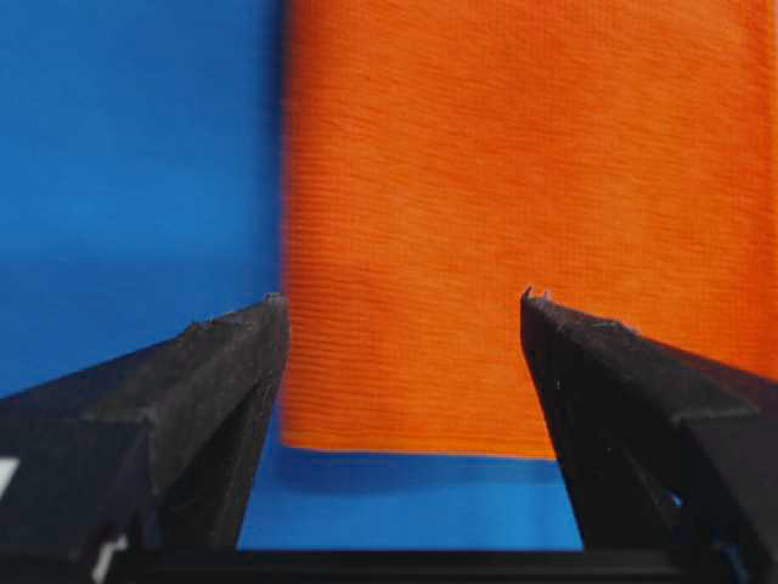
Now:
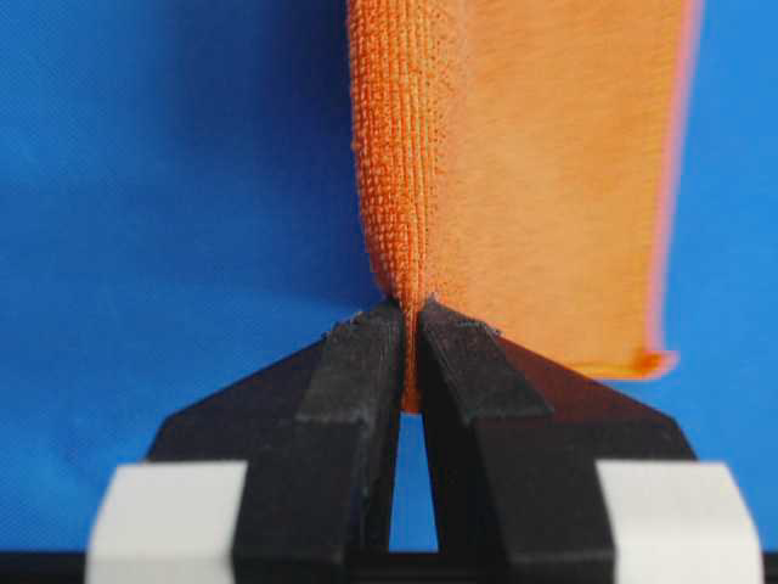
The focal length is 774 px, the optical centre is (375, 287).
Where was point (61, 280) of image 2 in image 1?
out of view
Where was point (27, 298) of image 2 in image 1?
out of view
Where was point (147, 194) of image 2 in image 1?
[69, 248]
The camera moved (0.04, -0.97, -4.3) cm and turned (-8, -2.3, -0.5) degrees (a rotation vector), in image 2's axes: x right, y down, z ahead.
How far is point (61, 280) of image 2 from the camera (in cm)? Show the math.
Match in image 1: out of view, so can't triangulate
Depth ≈ 24.2 cm
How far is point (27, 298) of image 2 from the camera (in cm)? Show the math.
Match in image 1: out of view, so can't triangulate
Depth ≈ 24.2 cm
